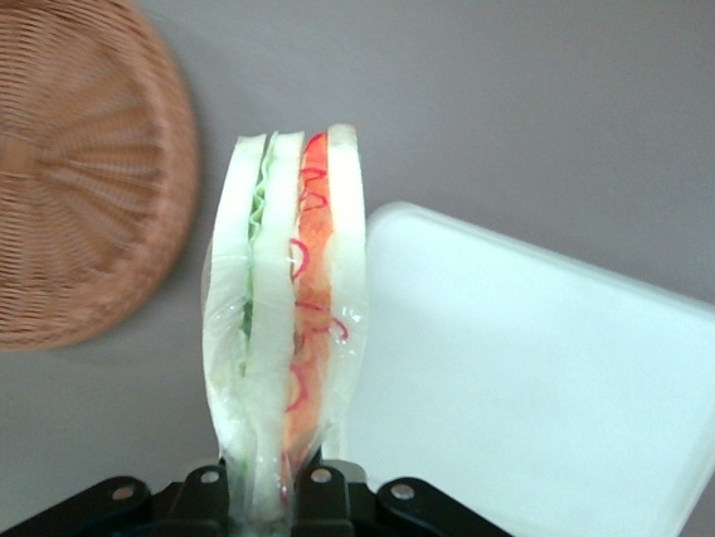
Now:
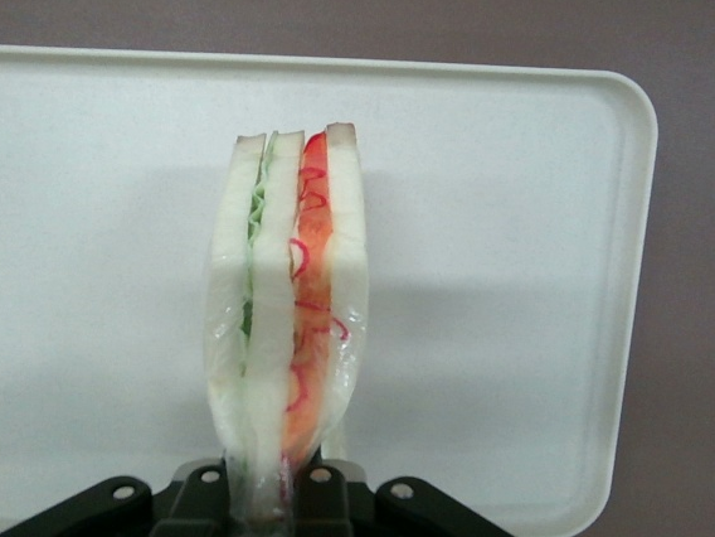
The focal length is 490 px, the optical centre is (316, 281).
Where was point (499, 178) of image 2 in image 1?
[671, 359]
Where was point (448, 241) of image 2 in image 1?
[628, 384]
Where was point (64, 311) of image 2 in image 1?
[404, 356]
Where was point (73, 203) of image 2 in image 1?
[435, 300]
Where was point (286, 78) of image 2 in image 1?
[577, 270]
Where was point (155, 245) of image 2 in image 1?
[469, 336]
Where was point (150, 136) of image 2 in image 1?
[492, 278]
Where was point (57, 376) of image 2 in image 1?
[383, 390]
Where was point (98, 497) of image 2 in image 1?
on the gripper
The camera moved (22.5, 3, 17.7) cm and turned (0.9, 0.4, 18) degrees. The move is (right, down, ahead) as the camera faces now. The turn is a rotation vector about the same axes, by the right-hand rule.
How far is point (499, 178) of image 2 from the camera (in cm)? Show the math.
Match in image 1: (671, 359)
Lens distortion: small
Corrected for the turn = (671, 359) rotated by (-0.9, -0.4, -18) degrees = (674, 254)
Parallax in x = 674 − 499 = 175 px
Pixels from centre = 674 − 316 = 358 px
Depth = (focal length × move right − pixels from centre × move ahead) ÷ parallax = (490 × 22.5 − 358 × 17.7) ÷ 175 = (11025 − 6336.6) ÷ 175 = 4688.4 ÷ 175 = 26.8 cm
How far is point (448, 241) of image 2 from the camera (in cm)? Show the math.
Match in image 1: (628, 384)
Lens distortion: small
Corrected for the turn = (628, 384) rotated by (-0.9, -0.4, -18) degrees = (641, 291)
Parallax in x = 641 − 448 = 193 px
Pixels from centre = 641 − 316 = 325 px
Depth = (focal length × move right − pixels from centre × move ahead) ÷ parallax = (490 × 22.5 − 325 × 17.7) ÷ 193 = (11025 − 5752.5) ÷ 193 = 5272.5 ÷ 193 = 27.3 cm
